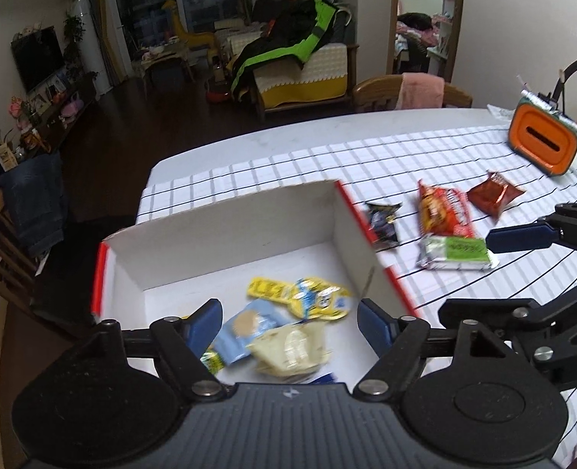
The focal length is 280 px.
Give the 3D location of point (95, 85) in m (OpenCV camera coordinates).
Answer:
(-2.821, -2.174, 3.050)

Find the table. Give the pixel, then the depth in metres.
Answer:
[407, 149], 0.525 metres

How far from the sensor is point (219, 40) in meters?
3.133

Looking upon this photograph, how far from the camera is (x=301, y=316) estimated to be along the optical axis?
308 millimetres

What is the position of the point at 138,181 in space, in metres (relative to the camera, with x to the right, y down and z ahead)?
(-0.995, -0.353, 1.696)

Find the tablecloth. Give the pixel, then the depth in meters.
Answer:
[426,164], 0.492 meters

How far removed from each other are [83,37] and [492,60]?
4.591 metres

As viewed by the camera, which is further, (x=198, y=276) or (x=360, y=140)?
(x=360, y=140)

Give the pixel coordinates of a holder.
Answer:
(543, 143)

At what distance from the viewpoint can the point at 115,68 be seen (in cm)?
320.6

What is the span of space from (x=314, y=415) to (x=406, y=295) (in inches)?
7.39

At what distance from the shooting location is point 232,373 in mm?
276

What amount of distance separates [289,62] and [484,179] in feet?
5.204

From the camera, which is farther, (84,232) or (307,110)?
(307,110)

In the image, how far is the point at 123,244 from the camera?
285 mm

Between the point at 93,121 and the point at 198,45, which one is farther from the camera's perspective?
the point at 198,45

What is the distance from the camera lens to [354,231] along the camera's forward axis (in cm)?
29.1

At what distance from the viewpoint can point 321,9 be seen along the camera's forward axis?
4.998 feet

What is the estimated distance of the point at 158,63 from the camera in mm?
2465

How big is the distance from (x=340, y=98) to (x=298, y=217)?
77.03 inches
